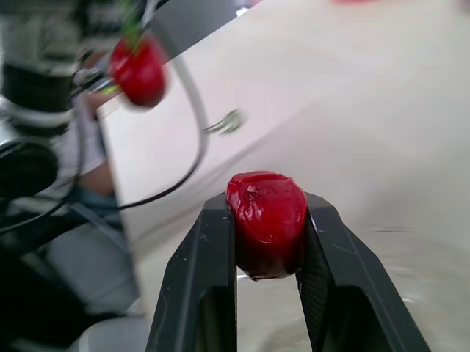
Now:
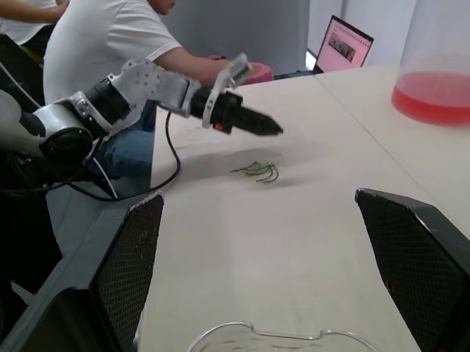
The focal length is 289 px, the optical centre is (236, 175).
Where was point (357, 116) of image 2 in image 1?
[302, 26]
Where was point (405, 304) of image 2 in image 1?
on the gripper
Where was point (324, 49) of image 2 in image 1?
out of view
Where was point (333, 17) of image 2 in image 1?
out of view
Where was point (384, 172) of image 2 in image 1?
[351, 62]
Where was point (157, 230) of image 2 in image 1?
on the gripper
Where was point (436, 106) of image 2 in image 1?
out of view
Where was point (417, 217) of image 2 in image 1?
on the gripper
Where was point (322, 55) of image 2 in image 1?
out of view
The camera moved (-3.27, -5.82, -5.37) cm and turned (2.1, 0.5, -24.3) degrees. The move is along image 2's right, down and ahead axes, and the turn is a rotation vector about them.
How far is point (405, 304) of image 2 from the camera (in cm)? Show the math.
Same point in image 1: it moves with the camera, so can't triangulate
Estimated depth ≈ 7.6 cm
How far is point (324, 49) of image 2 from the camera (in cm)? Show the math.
Same point in image 1: out of view, so can't triangulate
Estimated depth ≈ 112.5 cm
